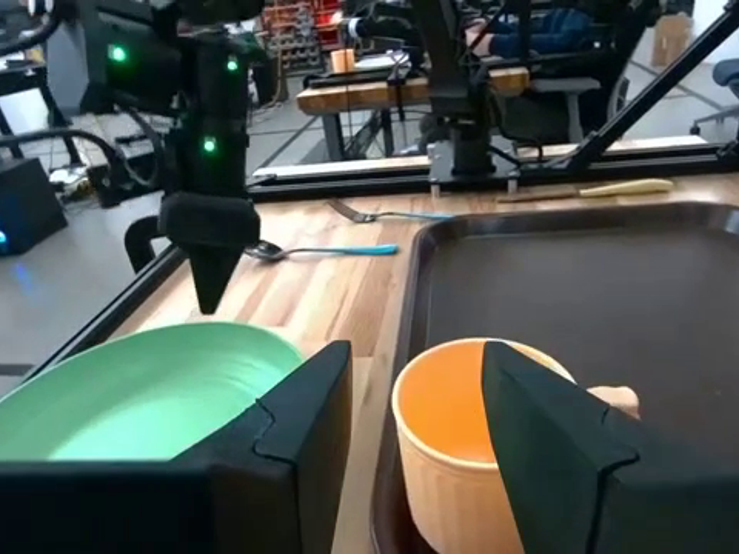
Input: Toward the cup at column 456, row 491: must the plate at column 148, row 391 shift left or right in the frame?
Output: right
Input: Is the plate at column 148, row 391 at a larger or smaller distance from the camera than the cup at column 456, row 491? Say farther or closer.
Output: farther
Input: If the gripper has to reach the cup at column 456, row 491, which way should it move vertically in the image, up or down?
Output: down
Input: down or up in the image to keep the gripper away from the plate at column 148, row 391?
Output: up
